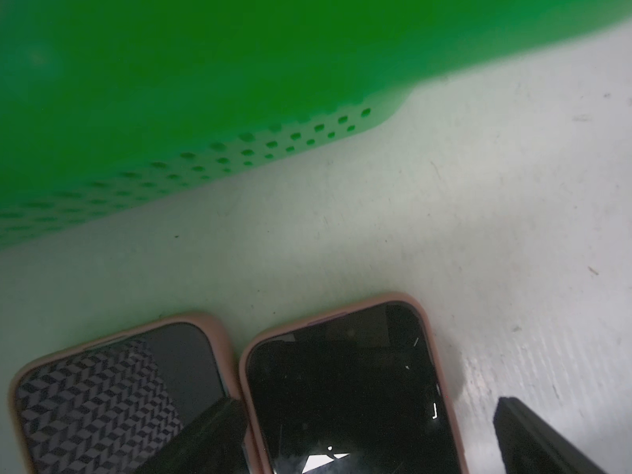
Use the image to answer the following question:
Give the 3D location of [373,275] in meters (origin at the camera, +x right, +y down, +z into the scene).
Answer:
(0.024, 0.015, 0.107)

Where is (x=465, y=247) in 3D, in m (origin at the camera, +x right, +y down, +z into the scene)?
(0.062, 0.004, 0.105)

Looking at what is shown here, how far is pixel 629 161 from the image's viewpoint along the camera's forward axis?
0.339 ft

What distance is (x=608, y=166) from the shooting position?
0.104 m

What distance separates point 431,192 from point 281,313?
3.03 inches

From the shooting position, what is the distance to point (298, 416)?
0.333ft

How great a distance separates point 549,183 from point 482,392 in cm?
8.7

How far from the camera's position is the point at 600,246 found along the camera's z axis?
4.04 inches

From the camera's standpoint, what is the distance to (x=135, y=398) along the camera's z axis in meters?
0.104

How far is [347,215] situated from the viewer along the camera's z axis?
0.108 m

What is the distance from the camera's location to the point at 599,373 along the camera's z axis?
0.101 m

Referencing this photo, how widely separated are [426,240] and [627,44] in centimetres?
12.2

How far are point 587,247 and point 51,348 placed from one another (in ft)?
0.724

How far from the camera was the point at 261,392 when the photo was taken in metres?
0.102

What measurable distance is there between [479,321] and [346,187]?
76mm

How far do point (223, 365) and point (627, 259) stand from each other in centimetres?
17.2

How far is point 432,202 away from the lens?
10.7 cm

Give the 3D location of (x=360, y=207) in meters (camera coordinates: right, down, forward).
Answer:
(0.019, -0.011, 0.108)
